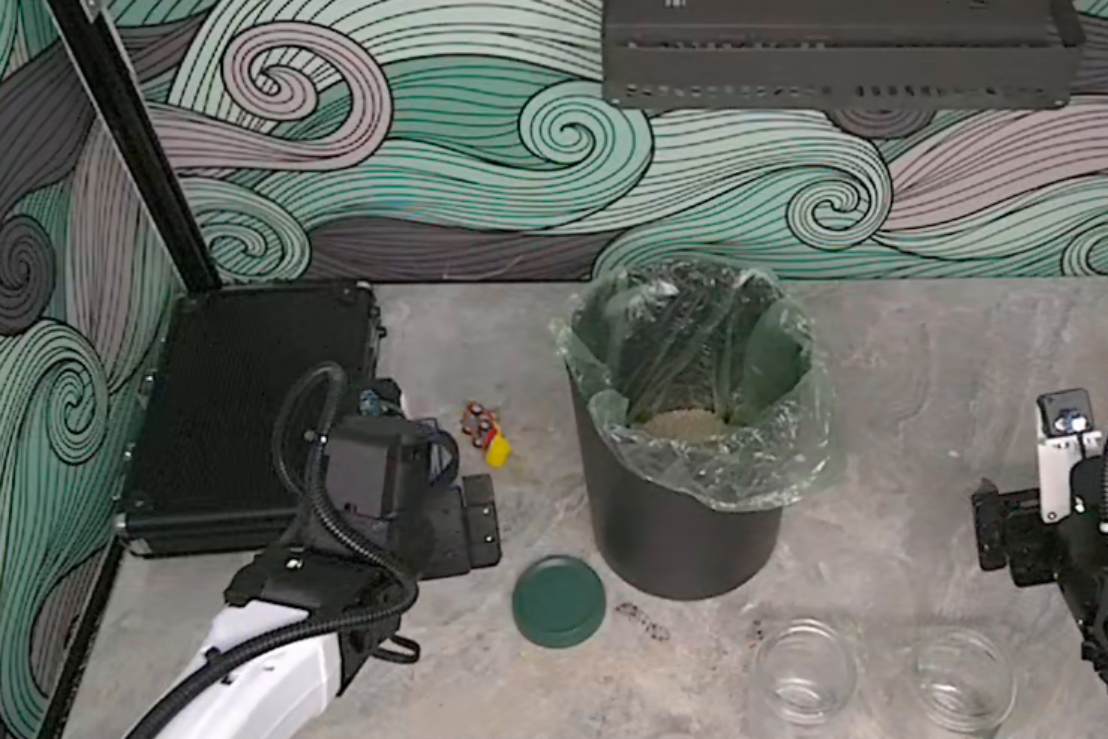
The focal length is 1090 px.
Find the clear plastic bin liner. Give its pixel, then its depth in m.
(706, 381), 1.009 m
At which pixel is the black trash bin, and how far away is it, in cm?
(667, 540), 95.3 cm
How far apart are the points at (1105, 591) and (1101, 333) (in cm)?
61.6
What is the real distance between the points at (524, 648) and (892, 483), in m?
0.389
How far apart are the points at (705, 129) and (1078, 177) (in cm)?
41.1
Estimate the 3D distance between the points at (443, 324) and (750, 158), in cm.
38.5
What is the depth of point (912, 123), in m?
1.128
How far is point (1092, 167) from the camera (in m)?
1.163
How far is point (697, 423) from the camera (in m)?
1.036
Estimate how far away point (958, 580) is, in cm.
99.8
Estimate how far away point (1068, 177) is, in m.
1.177
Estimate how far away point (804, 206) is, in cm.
120.9
